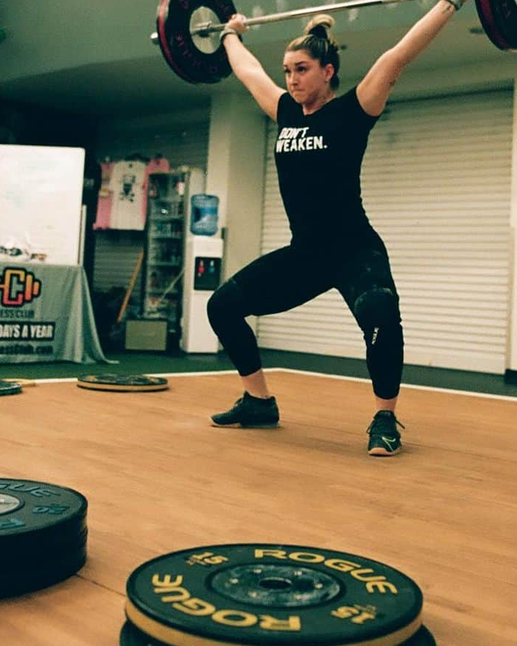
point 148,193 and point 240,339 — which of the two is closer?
point 240,339

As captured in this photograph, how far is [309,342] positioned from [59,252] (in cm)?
300

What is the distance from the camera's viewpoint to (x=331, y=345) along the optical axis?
7502 millimetres

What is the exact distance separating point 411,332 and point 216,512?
17.7 ft

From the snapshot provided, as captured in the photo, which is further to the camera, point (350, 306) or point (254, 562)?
point (350, 306)

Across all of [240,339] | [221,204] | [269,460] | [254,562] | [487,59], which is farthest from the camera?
[221,204]

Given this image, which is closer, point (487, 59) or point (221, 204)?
point (487, 59)

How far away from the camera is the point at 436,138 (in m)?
6.77

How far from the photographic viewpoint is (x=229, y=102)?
753 centimetres

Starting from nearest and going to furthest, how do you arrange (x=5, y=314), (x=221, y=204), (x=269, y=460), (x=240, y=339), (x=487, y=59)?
(x=269, y=460), (x=240, y=339), (x=5, y=314), (x=487, y=59), (x=221, y=204)

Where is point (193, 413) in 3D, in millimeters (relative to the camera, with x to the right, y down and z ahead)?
(-247, 345, 3146)

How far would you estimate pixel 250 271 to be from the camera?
2.72 m

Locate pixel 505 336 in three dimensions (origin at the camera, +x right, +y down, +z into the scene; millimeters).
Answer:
(1942, 108, 6319)

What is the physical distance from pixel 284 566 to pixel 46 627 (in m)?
0.33

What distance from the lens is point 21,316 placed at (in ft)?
16.2

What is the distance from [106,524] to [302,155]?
4.41 feet

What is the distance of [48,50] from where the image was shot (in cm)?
720

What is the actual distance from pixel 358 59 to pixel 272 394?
3.34m

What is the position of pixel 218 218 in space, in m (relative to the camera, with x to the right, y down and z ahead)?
(-0.37, -0.96, 7.39)

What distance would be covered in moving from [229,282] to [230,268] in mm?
4931

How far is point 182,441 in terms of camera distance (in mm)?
2552

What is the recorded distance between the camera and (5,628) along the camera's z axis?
1.13 m

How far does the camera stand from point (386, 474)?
220cm
